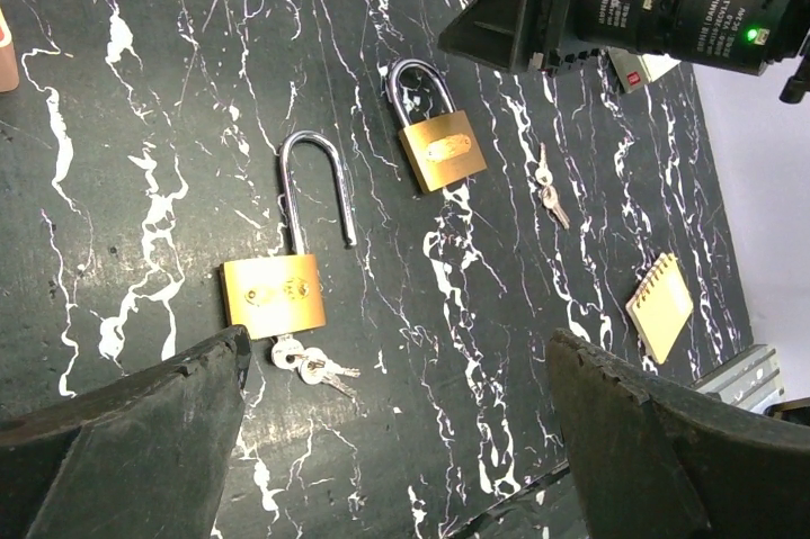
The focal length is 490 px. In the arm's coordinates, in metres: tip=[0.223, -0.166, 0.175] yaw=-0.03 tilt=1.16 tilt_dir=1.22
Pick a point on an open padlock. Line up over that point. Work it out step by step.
Open padlock: at (273, 295)
Going straight down, the gripper lands at: (237, 347)
Offset right in the image ≈ 0.014 m
Offset up in the image ≈ 0.029 m
Image right, in the arm's axes = (cos(yaw), sin(yaw)) = (cos(-0.03), sin(-0.03)) = (1.000, -0.030)
Image up, in the arm's axes = (-sin(yaw), cos(yaw)) = (0.030, 1.000)
Move = offset right · image right + offset up · image up = 0.014 · (1.000, -0.030) + 0.029 · (0.030, 1.000) = (0.015, 0.029) m
Goal = tip + move = (0.223, -0.166) + (0.015, 0.029) = (0.238, -0.137) m
Distance to move = √(0.015² + 0.029²) = 0.033 m
Lined up before the move (within 0.02 m)? 0.033 ≥ 0.02, so no
